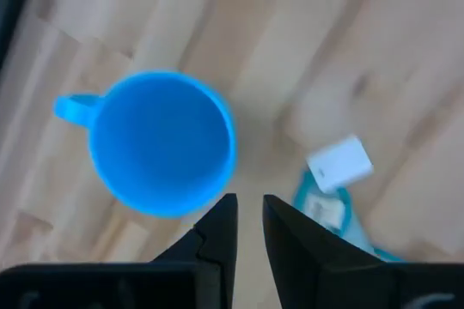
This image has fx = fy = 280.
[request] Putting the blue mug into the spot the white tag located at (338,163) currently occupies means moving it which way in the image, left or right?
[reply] Right.
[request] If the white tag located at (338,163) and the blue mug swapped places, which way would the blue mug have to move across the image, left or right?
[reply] Right.
